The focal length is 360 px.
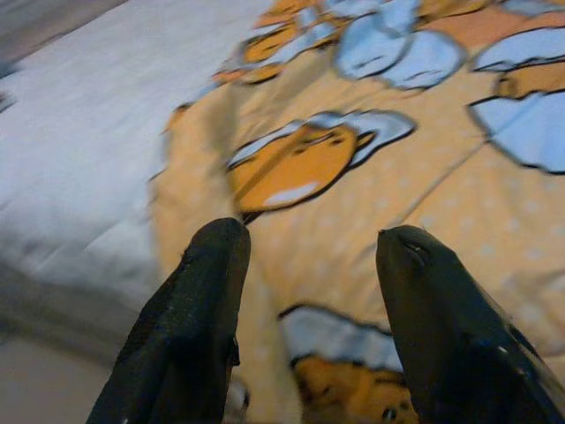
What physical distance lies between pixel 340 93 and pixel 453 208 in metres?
0.22

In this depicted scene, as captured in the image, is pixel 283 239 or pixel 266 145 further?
pixel 266 145

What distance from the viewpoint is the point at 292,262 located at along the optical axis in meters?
0.32

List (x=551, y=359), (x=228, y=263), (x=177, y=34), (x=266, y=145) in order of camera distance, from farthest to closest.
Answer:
(x=177, y=34), (x=266, y=145), (x=551, y=359), (x=228, y=263)

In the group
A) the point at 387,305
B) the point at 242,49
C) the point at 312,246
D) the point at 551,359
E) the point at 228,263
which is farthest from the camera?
the point at 242,49

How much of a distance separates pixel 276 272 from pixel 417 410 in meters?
0.25

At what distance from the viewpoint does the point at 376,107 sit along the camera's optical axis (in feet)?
1.34

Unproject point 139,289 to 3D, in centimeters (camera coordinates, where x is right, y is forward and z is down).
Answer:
(-18.0, 43.8, 9.2)

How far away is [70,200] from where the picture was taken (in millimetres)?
476

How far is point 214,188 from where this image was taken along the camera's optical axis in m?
0.34

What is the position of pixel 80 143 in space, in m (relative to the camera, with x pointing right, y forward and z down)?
(-0.319, 0.554, -0.108)

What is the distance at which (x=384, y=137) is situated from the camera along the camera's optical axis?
36.7 cm

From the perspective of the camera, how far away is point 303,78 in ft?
1.55

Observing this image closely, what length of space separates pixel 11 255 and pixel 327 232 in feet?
1.68

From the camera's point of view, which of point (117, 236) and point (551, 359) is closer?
point (551, 359)

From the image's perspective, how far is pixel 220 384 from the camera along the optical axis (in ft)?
0.23

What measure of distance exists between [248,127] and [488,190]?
0.857 feet

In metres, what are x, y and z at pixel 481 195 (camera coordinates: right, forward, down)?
(0.159, 0.296, -0.015)

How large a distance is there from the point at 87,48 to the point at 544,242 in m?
1.07

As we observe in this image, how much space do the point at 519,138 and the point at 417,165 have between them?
94 millimetres

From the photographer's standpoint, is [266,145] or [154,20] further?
[154,20]

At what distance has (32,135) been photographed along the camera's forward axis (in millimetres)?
619

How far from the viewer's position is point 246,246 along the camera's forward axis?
0.10 metres
